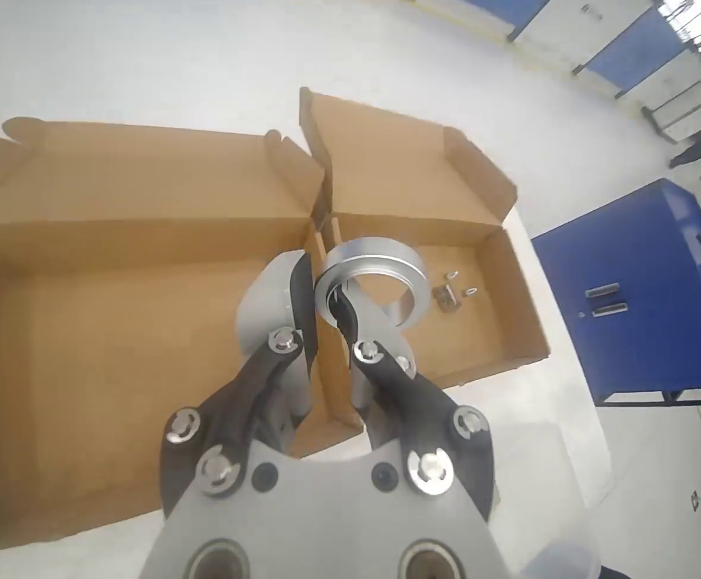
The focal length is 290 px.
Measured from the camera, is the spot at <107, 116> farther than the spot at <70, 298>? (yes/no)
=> Yes.
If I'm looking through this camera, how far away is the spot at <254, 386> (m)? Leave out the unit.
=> 0.078
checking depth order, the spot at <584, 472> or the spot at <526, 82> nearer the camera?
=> spot at <584, 472>
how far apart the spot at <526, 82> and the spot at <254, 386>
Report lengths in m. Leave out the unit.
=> 3.997
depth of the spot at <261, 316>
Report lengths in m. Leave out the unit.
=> 0.104
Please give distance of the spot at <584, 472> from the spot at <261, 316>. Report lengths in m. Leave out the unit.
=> 0.655
